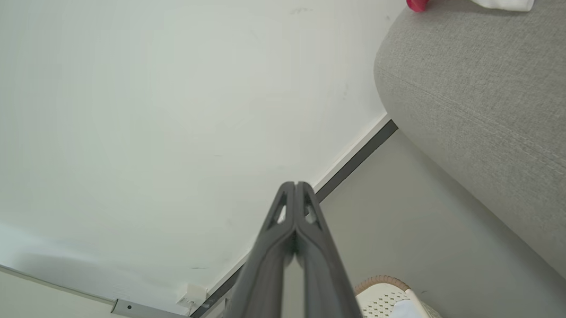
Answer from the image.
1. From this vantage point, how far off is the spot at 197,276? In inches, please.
It's roughly 40.3 in from the lens.
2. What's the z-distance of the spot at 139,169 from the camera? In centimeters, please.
Looks like 76.3 cm.
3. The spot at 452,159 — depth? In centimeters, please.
Depth: 27.9 cm.
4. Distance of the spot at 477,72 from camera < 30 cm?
yes
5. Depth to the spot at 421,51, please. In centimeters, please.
I'd estimate 30.3 cm.
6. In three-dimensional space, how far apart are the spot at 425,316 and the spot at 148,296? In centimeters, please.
It comes to 111.0 cm.
